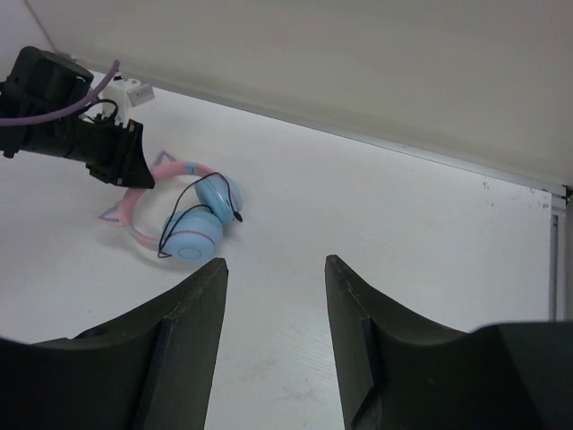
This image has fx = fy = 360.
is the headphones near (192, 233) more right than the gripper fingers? no
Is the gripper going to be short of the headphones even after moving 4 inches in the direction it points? yes
